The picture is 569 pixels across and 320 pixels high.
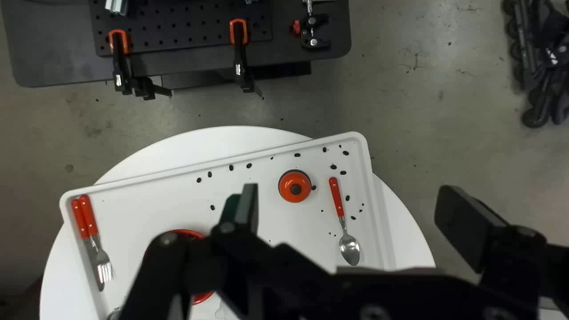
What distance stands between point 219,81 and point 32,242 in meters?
1.215

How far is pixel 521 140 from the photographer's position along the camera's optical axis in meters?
1.496

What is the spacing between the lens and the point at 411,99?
1.489 m

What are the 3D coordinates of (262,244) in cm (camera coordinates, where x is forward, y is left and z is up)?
(10.6, 0.7, -2.7)

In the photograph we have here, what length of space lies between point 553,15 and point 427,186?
32.59 inches

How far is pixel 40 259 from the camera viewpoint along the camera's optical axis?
1.609 meters

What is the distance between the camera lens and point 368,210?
71.1 centimetres

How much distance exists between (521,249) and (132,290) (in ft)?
0.394

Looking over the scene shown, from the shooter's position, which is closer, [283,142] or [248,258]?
[248,258]

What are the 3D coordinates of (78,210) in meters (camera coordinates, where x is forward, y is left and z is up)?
(0.715, 0.452, -0.109)

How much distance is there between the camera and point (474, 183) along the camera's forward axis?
152.7 cm

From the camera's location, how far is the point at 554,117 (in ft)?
4.603

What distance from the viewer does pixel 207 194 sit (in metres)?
0.708

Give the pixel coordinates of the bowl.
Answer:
[202, 297]

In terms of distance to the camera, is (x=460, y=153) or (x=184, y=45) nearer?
(x=184, y=45)

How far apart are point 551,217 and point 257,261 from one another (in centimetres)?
193.2

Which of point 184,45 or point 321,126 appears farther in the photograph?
point 321,126

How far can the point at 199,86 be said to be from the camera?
1.496m
